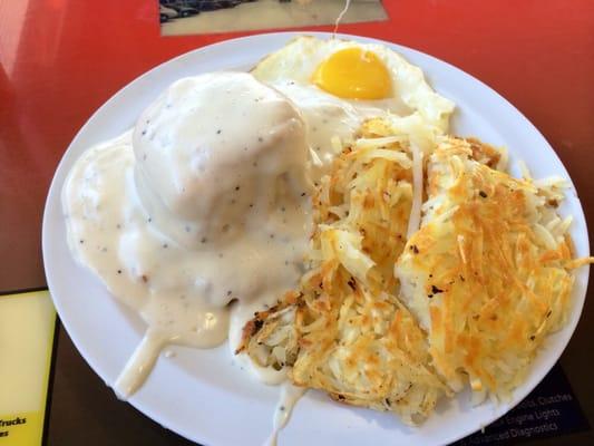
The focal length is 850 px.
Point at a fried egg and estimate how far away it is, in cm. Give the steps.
Location: (348, 89)
Edges: (252, 71), (453, 105)
Span in the image = √((453 - 252)² + (105 - 71)²) = 204 px
True span ≈ 10.6 cm
Distance from the camera = focal length · true span / span in the image = 850 · 10.6 / 204 = 44.2 cm
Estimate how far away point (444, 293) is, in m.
0.346
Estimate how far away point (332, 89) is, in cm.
44.6
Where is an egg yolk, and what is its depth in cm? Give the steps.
Location: (353, 75)
Edges: (315, 70), (390, 80)
Span in the image = √((390 - 315)² + (80 - 70)²) = 76 px
True span ≈ 3.9 cm
Distance from the camera = focal length · true span / span in the image = 850 · 3.9 / 76 = 43.6 cm
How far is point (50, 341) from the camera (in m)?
0.374
